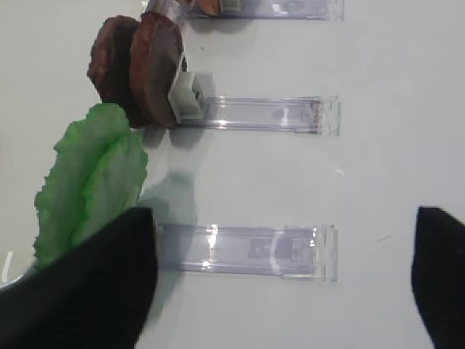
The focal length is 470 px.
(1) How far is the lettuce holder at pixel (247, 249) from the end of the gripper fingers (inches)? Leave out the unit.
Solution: 9.0
